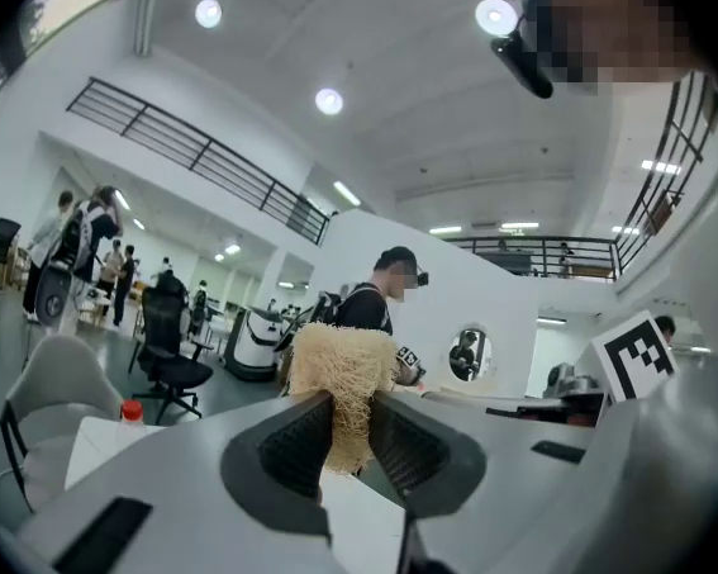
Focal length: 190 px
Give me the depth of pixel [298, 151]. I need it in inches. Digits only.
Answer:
153.7
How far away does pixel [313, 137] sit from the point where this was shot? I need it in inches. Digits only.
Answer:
156.3
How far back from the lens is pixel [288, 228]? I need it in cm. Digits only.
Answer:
376.2
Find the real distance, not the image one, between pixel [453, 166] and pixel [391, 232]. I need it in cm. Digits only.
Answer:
373.8
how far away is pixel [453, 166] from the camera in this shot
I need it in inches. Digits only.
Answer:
186.6
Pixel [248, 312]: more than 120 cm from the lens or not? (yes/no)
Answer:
Yes
